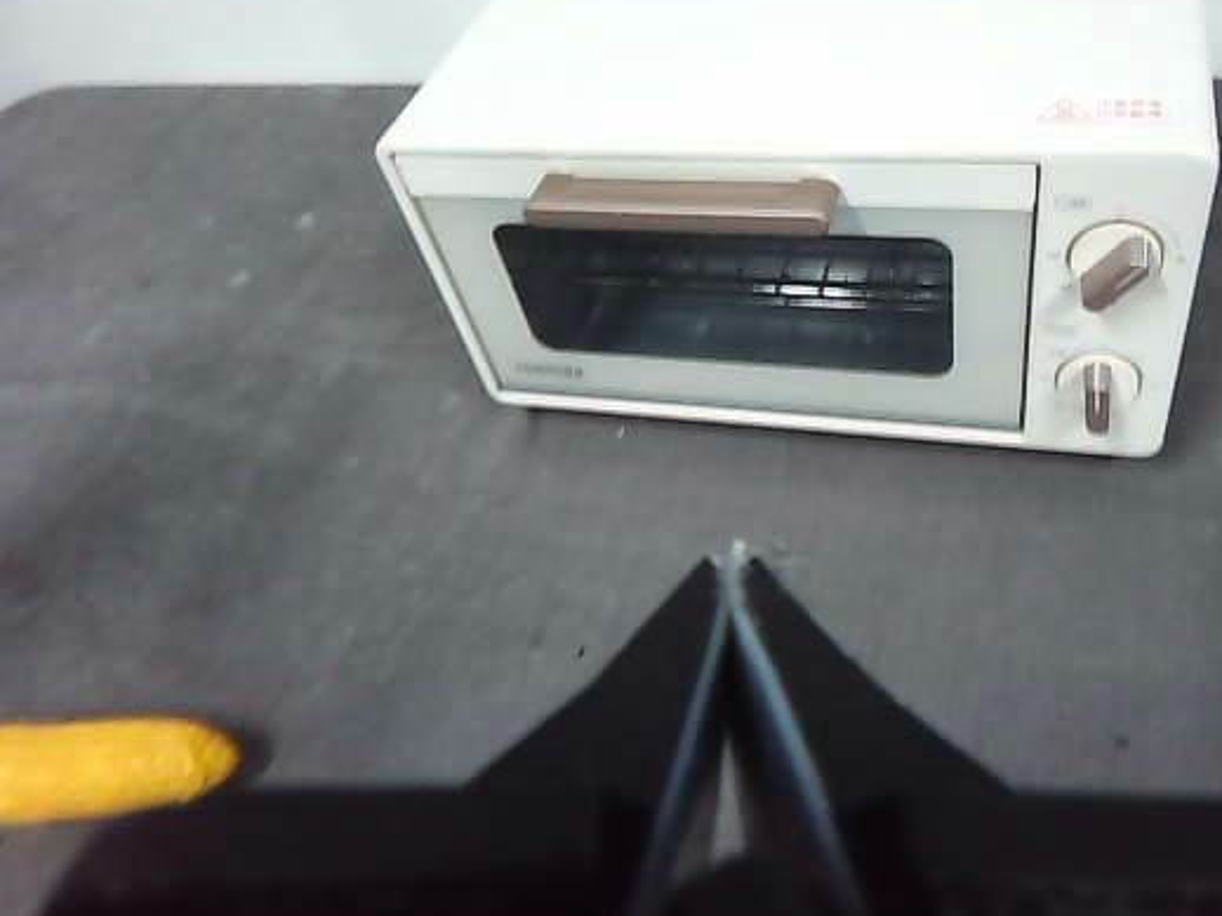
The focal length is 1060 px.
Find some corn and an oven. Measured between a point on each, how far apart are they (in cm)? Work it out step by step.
Corn: at (93, 771), depth ~ 46.5 cm
Oven: at (811, 196), depth ~ 43.1 cm
Difference across the image ~ 39.7 cm
Depth difference = 46.5 - 43.1 = 3.4 cm
Total distance = sqrt(difference across the image**2 + depth difference**2) = sqrt(39.7**2 + 3.4**2) = 39.8 cm
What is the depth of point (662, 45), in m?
0.51
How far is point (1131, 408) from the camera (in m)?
0.49
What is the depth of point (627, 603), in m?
0.53
